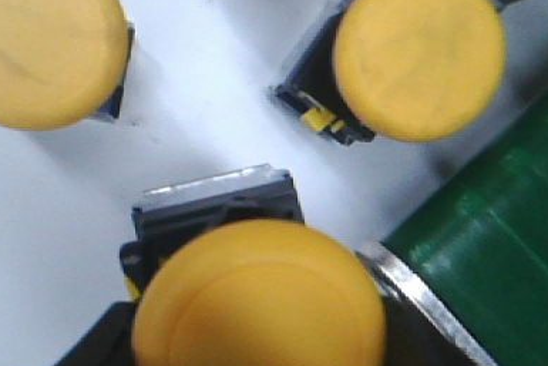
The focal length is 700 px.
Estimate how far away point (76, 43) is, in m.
0.141
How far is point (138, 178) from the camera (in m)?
0.218
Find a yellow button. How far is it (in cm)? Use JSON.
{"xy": [261, 325], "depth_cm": 10.8}
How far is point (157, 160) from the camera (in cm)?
21.8
